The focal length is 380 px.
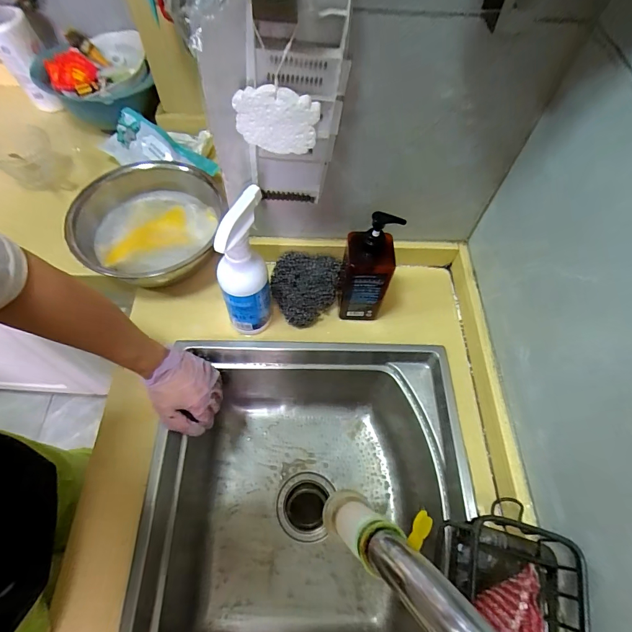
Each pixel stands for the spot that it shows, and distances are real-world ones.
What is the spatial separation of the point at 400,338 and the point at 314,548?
381mm

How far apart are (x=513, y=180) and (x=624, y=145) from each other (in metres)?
0.180

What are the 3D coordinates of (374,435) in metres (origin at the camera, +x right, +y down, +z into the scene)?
(0.113, 0.228, 0.723)

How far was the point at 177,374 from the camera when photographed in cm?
52.2

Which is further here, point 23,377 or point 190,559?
point 23,377

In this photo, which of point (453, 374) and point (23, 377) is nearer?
point (453, 374)

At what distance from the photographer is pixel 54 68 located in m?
0.753

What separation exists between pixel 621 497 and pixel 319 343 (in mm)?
388

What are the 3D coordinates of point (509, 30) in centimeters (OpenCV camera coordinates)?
(18.2, -26.8, 35.7)

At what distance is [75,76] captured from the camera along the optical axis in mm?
765

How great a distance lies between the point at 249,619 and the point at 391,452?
1.139 ft

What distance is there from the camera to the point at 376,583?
1.976ft

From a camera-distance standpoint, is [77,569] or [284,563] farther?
[284,563]

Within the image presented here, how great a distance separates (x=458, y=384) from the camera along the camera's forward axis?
0.581m

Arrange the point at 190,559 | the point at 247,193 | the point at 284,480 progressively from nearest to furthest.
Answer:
the point at 247,193
the point at 190,559
the point at 284,480

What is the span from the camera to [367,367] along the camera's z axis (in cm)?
60.6

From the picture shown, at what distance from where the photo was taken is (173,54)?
65.5 centimetres

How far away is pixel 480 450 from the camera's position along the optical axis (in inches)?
21.00

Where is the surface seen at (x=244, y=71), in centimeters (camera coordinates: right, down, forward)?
(-7.5, -25.8, 39.9)

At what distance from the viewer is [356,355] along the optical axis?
593 millimetres

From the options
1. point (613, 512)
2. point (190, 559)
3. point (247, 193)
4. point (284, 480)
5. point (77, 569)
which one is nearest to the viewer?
point (613, 512)

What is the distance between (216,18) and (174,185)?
0.377m

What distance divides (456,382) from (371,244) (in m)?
0.259
